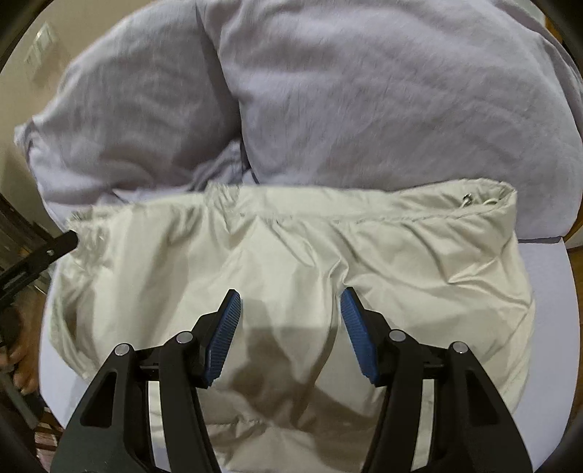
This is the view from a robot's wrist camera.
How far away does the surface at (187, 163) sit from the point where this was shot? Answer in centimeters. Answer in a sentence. The distance between the lens and the surface at (187, 163) is 32.8 centimeters.
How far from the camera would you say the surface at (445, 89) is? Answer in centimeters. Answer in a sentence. Seen from the camera, the surface at (445, 89) lies at a depth of 15.3 centimeters.
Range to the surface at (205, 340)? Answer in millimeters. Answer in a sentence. The surface at (205, 340) lies at roughly 79 millimeters from the camera.
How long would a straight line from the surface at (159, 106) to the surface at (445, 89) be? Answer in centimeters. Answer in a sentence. The actual distance between the surface at (159, 106) and the surface at (445, 89) is close to 36.1 centimeters.
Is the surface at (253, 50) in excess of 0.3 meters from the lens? Nope.
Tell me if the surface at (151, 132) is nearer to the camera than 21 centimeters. Nope.
